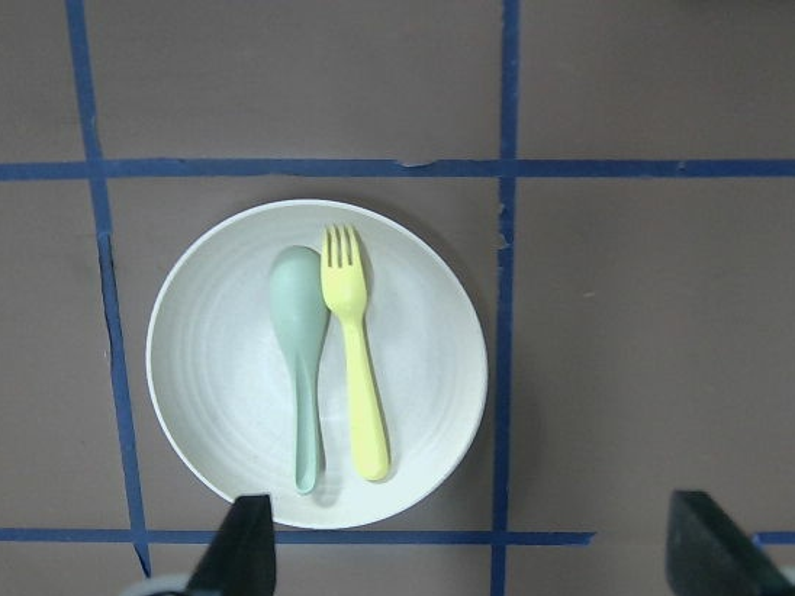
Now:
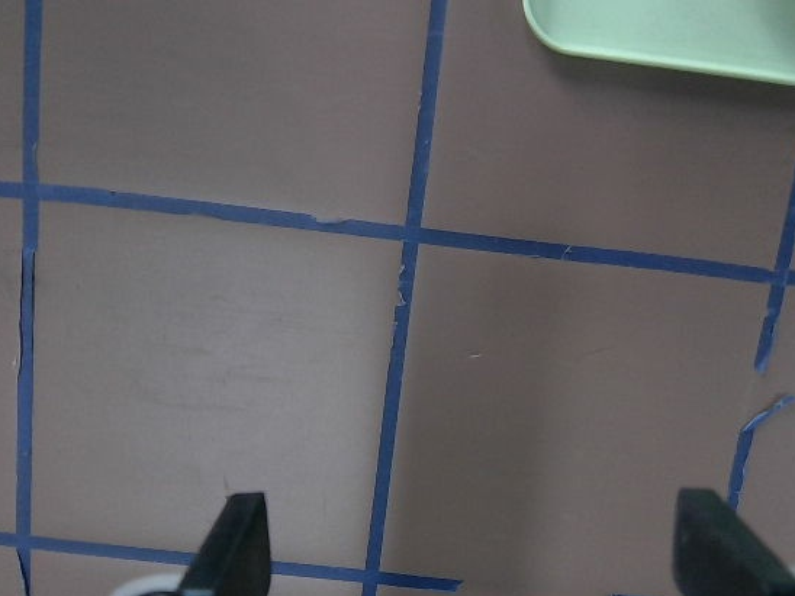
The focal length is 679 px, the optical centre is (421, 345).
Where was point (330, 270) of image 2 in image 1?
[423, 219]
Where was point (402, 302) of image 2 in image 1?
[505, 244]
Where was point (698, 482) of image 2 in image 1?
out of view
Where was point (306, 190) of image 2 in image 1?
[389, 134]
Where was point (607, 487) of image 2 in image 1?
[743, 420]
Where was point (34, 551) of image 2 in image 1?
[151, 545]
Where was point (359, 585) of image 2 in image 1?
[487, 547]
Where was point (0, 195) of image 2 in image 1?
[66, 181]
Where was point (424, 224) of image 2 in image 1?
[520, 155]
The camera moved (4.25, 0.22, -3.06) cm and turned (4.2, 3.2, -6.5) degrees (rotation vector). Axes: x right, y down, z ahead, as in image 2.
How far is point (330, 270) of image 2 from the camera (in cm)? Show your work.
In image 1: (423, 219)
Lens distortion: small
With the camera's turn undone = (423, 219) rotated by (-4.2, -3.2, 6.5) degrees = (397, 269)
Disparity in x = 397 - 330 = 67 px
Pixels from centre = 397 - 421 = -24 px
Depth = (focal length * move right - pixels from centre * move ahead) / disparity = (679 * 4.25 - (-24) * (-3.06)) / 67 = (2885.75 - 73.44) / 67 = 2812.31 / 67 = 42.0 cm
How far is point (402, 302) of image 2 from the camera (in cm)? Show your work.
In image 1: (505, 244)
Lens distortion: small
With the camera's turn undone = (505, 244) rotated by (-4.2, -3.2, 6.5) degrees = (474, 303)
Disparity in x = 474 - 402 = 72 px
Pixels from centre = 474 - 421 = 53 px
Depth = (focal length * move right - pixels from centre * move ahead) / disparity = (679 * 4.25 - 53 * (-3.06)) / 72 = (2885.75 - (-162.18)) / 72 = 3047.93 / 72 = 42.3 cm
